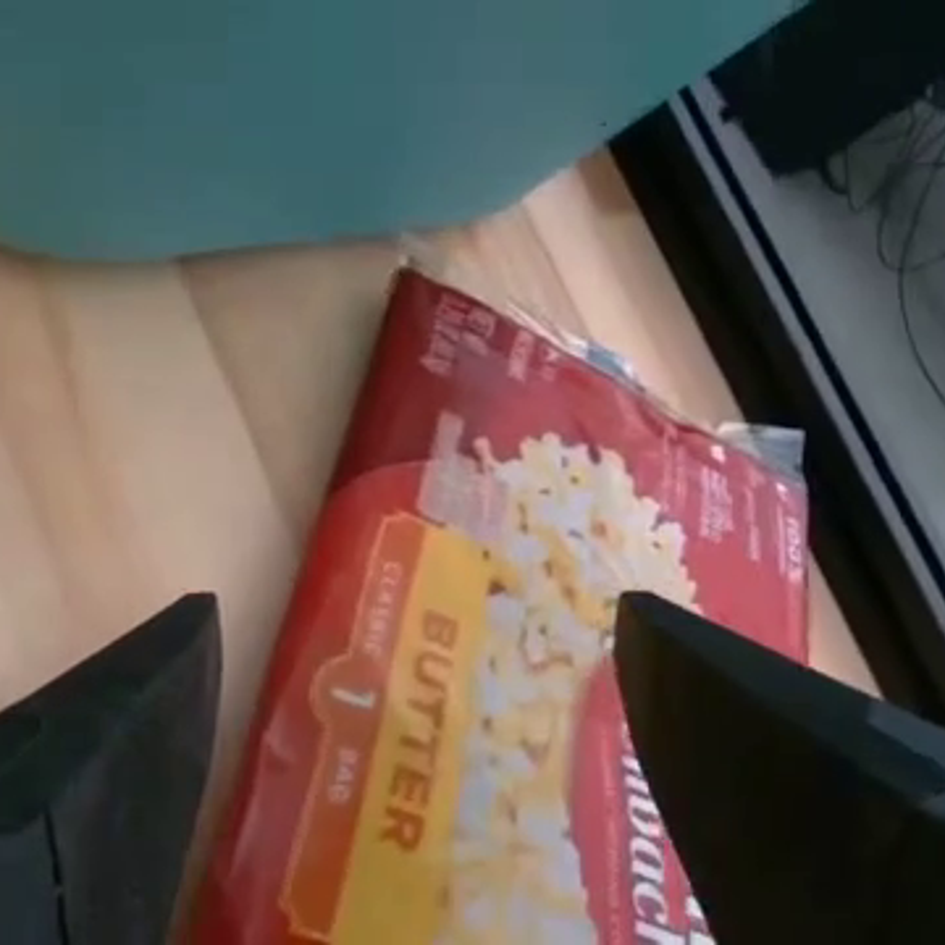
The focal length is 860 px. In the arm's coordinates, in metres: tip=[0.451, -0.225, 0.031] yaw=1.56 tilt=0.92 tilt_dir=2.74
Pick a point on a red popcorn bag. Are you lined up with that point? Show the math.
Red popcorn bag: at (444, 817)
Going straight down, the gripper lands at: (356, 661)
Gap right in the image ~ 0.015 m
Gap up in the image ~ -0.022 m
Image right, in the arm's axes = (cos(yaw), sin(yaw)) = (cos(1.56), sin(1.56)) = (0.011, 1.000)
Image up, in the arm's axes = (-sin(yaw), cos(yaw)) = (-1.000, 0.011)
Move = gap right * image right + gap up * image up = 0.015 * (0.011, 1.000) + (-0.022) * (-1.000, 0.011) = (0.022, 0.015) m
Target = tip + move = (0.451, -0.225) + (0.022, 0.015) = (0.473, -0.210) m
Distance to move = sqrt(0.022**2 + 0.015**2) = 0.027 m
Lined up (within 0.02 m)? 0.027 >= 0.02, so no
